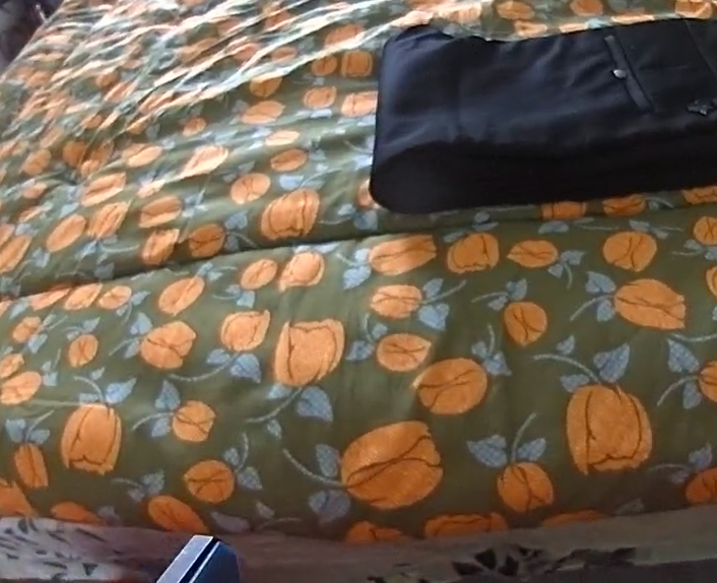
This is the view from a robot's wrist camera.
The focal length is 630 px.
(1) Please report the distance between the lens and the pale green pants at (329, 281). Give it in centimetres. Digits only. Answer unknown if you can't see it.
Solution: unknown
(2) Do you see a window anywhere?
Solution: No
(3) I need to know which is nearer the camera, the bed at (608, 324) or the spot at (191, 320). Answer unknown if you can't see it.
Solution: bed at (608, 324)
